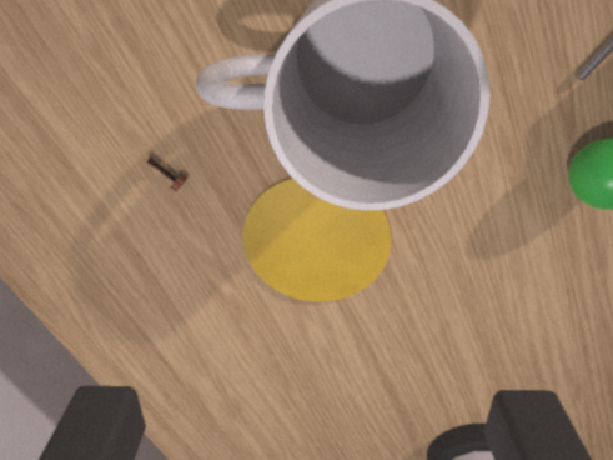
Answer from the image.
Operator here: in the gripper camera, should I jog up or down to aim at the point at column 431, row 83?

Up

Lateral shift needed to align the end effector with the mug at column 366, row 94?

2.9 cm right

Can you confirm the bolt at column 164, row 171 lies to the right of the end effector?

No

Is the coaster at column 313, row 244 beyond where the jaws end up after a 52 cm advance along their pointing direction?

No

